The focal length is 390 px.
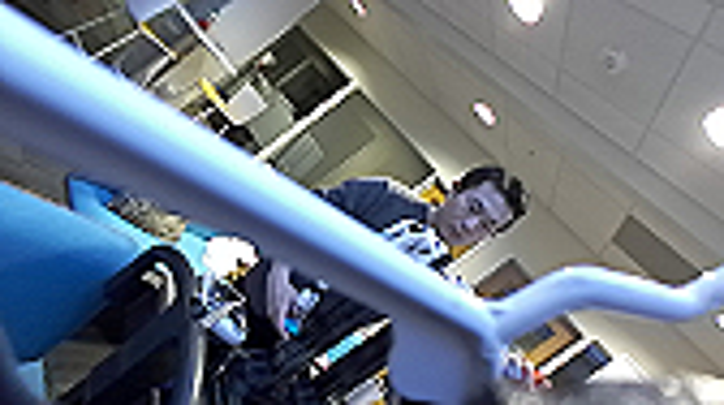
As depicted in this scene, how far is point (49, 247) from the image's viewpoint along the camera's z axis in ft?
2.441

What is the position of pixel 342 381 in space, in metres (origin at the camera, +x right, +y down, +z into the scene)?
(-0.040, 0.464, 1.066)

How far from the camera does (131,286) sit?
0.814 m

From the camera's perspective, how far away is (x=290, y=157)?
4.413 metres

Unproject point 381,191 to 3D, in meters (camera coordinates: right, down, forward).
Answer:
(0.072, -0.064, 1.142)

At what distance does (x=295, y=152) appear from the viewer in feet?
14.495

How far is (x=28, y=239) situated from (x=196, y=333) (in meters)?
0.403

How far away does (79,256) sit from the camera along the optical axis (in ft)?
2.606

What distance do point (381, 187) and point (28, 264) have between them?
83.2cm

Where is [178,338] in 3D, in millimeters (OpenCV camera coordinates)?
(-275, 193, 596)

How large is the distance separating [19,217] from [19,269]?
0.105m

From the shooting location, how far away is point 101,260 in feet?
2.743

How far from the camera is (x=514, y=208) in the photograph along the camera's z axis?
103.8 cm

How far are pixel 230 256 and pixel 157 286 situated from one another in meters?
1.193

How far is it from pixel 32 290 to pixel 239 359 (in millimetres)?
444

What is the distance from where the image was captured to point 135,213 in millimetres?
1536

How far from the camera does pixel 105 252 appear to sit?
841 mm
